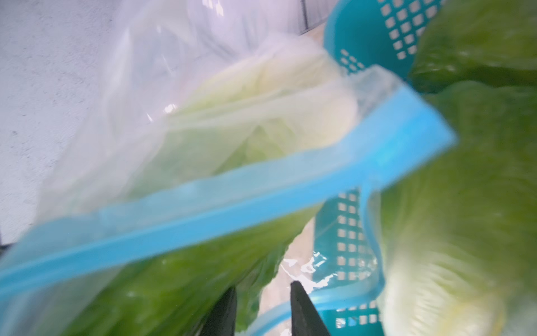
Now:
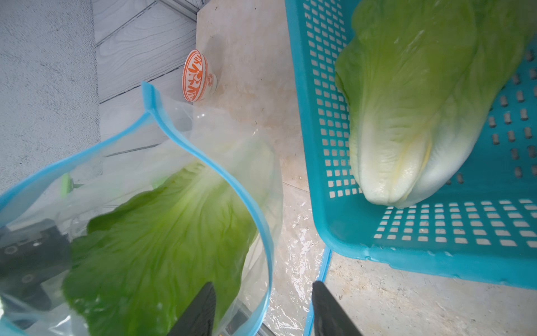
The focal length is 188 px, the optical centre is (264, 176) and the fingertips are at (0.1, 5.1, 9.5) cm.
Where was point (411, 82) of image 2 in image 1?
[475, 219]
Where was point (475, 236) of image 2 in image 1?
out of view
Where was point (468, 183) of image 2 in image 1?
out of view
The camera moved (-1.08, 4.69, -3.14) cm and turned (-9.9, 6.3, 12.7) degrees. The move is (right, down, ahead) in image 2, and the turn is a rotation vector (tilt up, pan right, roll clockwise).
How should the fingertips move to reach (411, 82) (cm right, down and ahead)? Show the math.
In image 1: (475, 219)
Lens distortion: small, but non-square pixels can throw off triangulation
Estimated depth ≈ 14.7 cm
Right of the camera ≈ 11.5 cm
Down from the camera ≈ -6.9 cm
From the fingertips = (right, down, depth) - fingertips = (11.5, -6.9, 14.7) - (0.1, 5.1, 9.5) = (11.4, -12.0, 5.2) cm
Is that point where the fingertips would close? no
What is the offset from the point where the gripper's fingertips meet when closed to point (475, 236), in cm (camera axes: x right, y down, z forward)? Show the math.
In image 1: out of view, so can't triangulate
Estimated depth ≈ 13.5 cm
Right of the camera ≈ 15.2 cm
Down from the camera ≈ 4.0 cm
From the fingertips = (right, down, depth) - fingertips = (15.2, 4.0, 13.5) - (0.1, 5.1, 9.5) = (15.1, -1.1, 4.0) cm
Is that point where the fingertips would close? no
